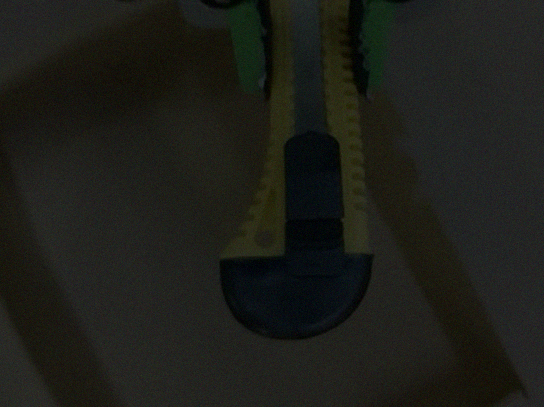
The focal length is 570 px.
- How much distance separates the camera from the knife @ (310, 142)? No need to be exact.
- 13 cm
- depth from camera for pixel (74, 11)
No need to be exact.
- 31 cm
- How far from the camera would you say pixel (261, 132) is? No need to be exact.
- 32 cm
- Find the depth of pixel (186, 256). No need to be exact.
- 31 cm
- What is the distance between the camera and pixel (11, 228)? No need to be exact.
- 27 cm
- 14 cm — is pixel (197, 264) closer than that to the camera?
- No
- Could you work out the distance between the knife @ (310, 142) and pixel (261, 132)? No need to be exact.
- 19 cm
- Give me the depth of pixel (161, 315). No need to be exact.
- 30 cm
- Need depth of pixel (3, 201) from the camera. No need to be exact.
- 28 cm
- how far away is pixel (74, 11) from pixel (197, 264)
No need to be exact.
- 17 cm
